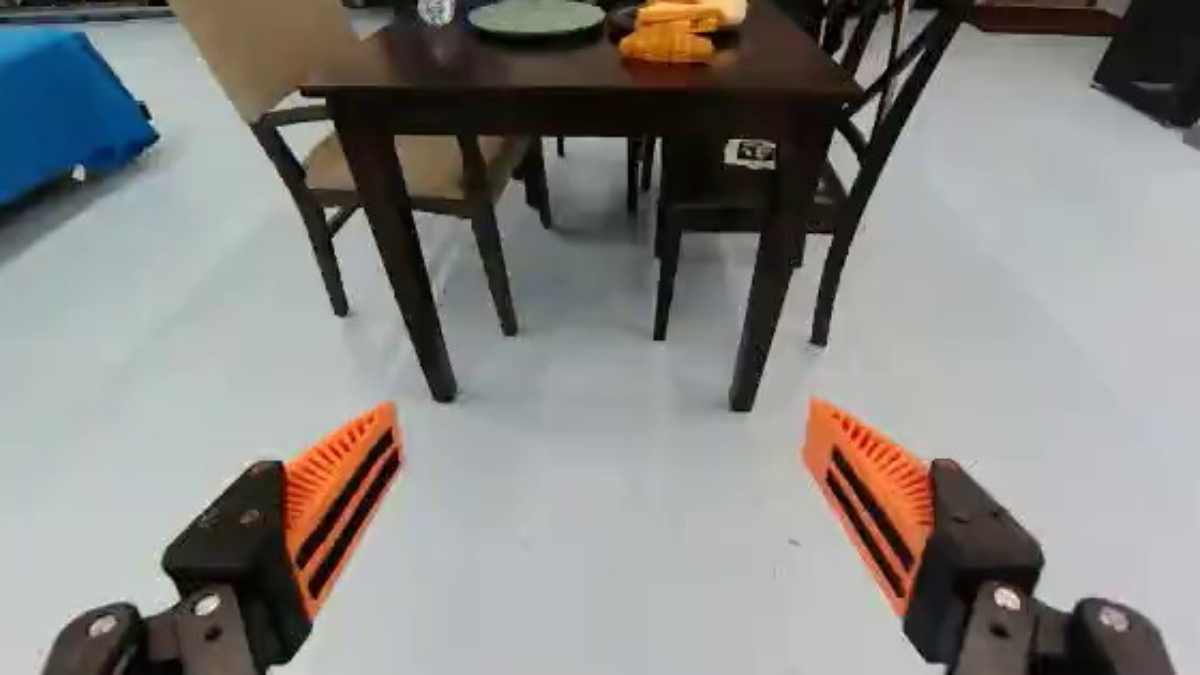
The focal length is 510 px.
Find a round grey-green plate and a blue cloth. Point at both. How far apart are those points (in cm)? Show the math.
Round grey-green plate: at (523, 20), depth ≈ 90.5 cm
Blue cloth: at (37, 110), depth ≈ 171.9 cm
Offset in the image plane ≈ 183.5 cm
Depth offset = 171.9 − 90.5 = 81.4 cm
Distance = √(offset in the image plane² + depth offset²) = √(183.5² + 81.4²) = 200.7 cm
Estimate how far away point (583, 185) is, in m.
1.88
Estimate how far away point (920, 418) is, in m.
1.12
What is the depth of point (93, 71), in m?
1.86
